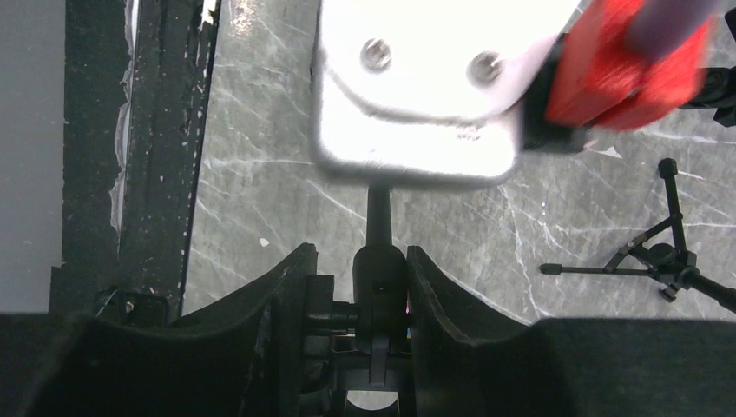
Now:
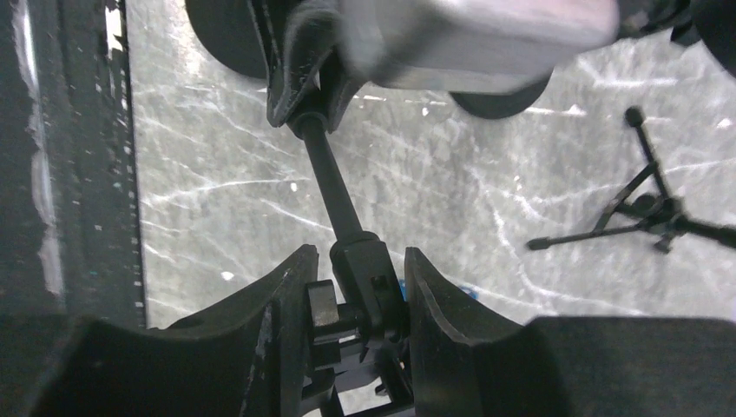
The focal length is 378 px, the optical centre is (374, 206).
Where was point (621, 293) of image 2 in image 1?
hidden
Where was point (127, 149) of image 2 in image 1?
[199, 114]
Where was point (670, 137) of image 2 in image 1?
[697, 194]
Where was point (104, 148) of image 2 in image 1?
[180, 109]
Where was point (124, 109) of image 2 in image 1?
[204, 77]
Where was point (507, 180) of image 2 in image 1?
[533, 204]
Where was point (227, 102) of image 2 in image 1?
[295, 87]
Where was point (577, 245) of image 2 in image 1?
[586, 277]
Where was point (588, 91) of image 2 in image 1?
[628, 136]
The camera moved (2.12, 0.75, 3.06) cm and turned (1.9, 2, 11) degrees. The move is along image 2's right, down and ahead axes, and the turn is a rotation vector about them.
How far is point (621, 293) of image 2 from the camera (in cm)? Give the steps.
In image 1: hidden, so can't triangulate
Depth ≈ 45.3 cm
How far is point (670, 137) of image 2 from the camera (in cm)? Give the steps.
In image 1: (697, 194)
Lens distortion: small
Without the rotation = (697, 194) rotated by (-1.9, -2, -11) degrees = (667, 148)
Parallax in y = 148 − 137 = 11 px
Pixels from centre = 148 − 206 = -58 px
Depth = (focal length × move down − pixels from centre × move ahead) / parallax = (378 × 0.75 − (-58) × 3.06) / 11 = (283.5 − (-177.48)) / 11 = 460.98 / 11 = 41.9 cm
